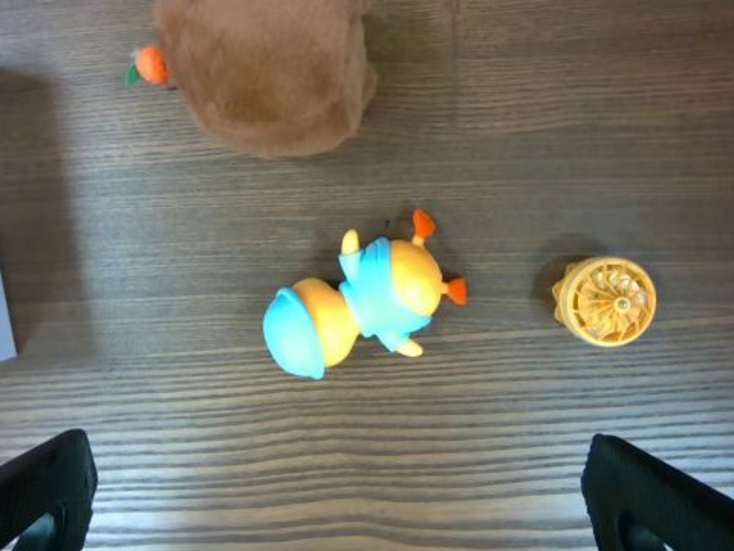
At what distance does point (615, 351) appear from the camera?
0.31m

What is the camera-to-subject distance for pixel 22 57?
0.29 metres

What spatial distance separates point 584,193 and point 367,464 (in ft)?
0.70

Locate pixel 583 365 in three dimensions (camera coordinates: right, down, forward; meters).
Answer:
(0.133, 0.055, 0.311)

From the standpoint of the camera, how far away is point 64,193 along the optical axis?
299 mm

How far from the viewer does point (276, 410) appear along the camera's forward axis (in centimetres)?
31.0

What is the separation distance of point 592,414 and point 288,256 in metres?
0.21

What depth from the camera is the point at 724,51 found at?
30.0 cm

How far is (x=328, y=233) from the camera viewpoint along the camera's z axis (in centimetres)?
30.3

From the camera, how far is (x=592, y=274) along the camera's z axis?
0.28m

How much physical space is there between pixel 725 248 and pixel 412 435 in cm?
22.1

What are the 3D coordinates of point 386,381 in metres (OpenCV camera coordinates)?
(0.011, 0.066, 0.310)

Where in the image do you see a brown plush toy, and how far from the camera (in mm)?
(265, 77), 213 mm

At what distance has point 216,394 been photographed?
30.9cm

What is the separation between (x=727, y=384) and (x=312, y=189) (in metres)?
0.28
